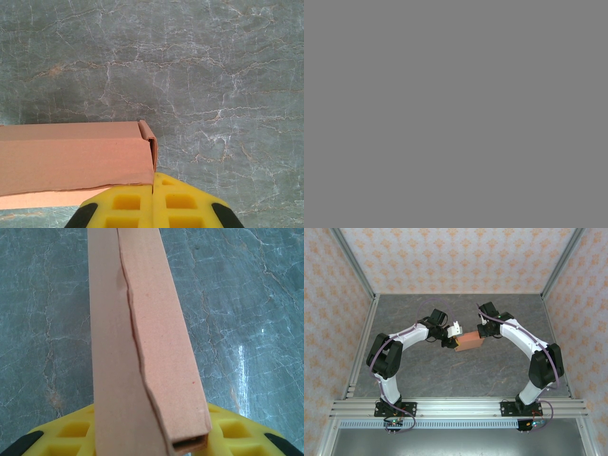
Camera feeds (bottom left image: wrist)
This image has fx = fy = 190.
Q: Determine whether the paper box at (143,347) is within 9.9 cm of the end-effector fingertips.
A: yep
